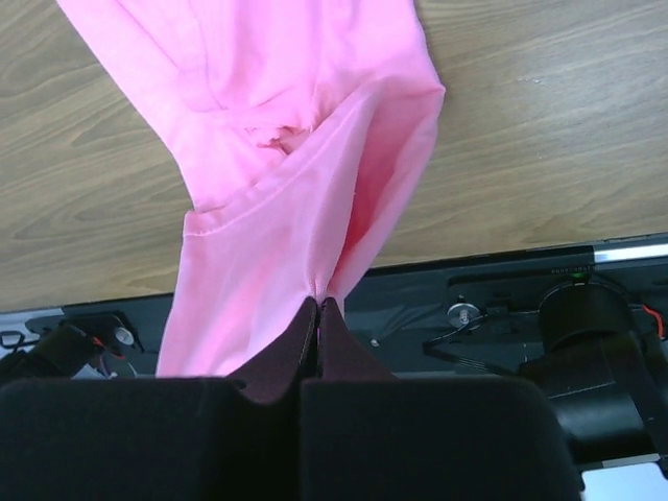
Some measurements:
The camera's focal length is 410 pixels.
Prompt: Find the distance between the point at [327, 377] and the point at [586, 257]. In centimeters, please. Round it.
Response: about 30 cm

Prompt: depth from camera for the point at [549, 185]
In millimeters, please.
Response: about 286 mm

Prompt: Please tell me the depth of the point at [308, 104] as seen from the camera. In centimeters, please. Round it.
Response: about 29 cm

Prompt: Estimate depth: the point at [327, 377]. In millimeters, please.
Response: about 79 mm

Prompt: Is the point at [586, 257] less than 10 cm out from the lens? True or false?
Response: false

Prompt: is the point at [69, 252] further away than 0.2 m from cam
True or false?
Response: true

